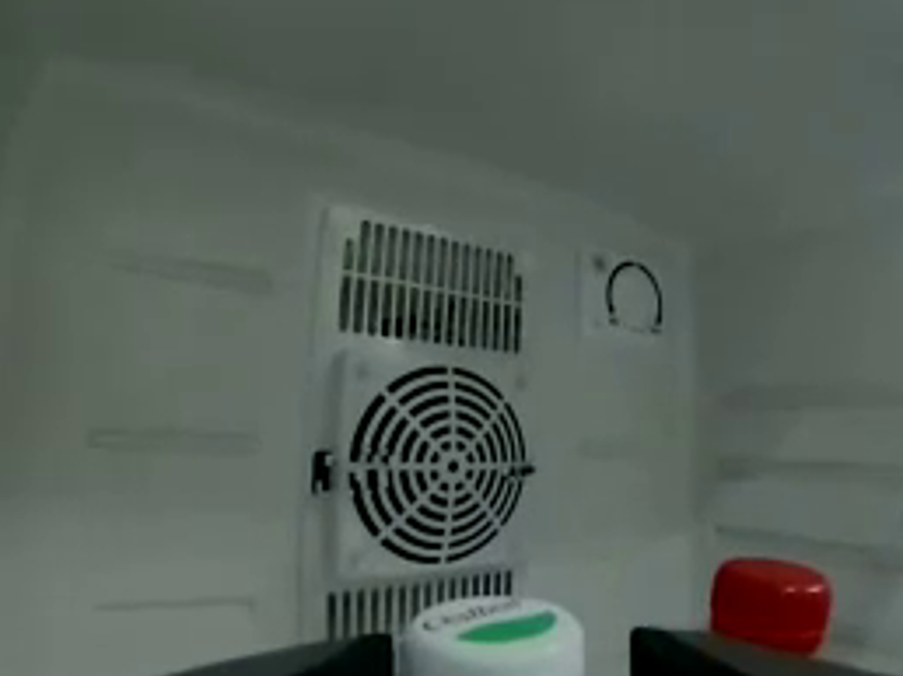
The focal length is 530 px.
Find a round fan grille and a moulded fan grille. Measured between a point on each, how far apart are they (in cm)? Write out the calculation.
Round fan grille: pixel (439, 450), depth ≈ 20.1 cm
Moulded fan grille: pixel (439, 288), depth ≈ 21.4 cm
Gap across the image ≈ 6.4 cm
Depth gap = 21.4 - 20.1 = 1.3 cm
Straight-line distance = √(gap across the image² + depth gap²) = √(6.4² + 1.3²) = 6.5 cm
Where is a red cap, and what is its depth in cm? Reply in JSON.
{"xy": [764, 600], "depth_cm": 12.2}
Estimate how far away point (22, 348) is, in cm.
13.0
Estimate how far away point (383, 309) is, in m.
0.200
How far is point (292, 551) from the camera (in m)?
0.174
